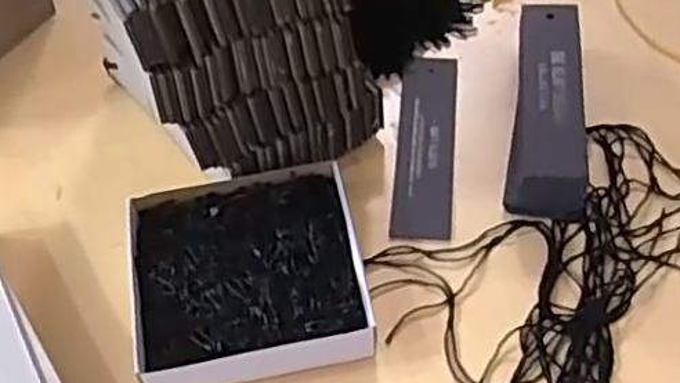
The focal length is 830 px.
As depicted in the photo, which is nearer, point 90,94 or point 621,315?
point 621,315

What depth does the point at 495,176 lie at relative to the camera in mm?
435

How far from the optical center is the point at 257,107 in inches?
15.34

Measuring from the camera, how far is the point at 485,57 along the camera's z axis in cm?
49.1

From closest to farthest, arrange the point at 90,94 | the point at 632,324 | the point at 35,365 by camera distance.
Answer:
the point at 35,365 → the point at 632,324 → the point at 90,94

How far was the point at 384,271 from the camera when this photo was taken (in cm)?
40.4

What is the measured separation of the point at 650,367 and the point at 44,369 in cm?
26.3

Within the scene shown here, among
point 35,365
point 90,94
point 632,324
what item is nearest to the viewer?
point 35,365

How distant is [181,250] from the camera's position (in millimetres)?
393

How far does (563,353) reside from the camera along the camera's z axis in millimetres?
368

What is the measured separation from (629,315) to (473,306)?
7.3cm

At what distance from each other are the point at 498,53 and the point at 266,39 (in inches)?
7.25

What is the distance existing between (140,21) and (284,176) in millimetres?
115

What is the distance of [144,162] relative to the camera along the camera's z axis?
447 millimetres

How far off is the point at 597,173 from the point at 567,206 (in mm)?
40

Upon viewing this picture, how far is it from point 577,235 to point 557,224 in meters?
0.011

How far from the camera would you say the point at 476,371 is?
1.211ft

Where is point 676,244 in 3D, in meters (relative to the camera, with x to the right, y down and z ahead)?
(0.167, 0.026, 0.404)

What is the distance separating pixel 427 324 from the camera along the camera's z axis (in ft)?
1.264

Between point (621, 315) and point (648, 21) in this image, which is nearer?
point (621, 315)

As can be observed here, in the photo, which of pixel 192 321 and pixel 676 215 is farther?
pixel 676 215

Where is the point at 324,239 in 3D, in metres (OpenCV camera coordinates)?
(-0.007, 0.023, 0.389)

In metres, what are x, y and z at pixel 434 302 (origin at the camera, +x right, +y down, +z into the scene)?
(0.045, 0.053, 0.392)
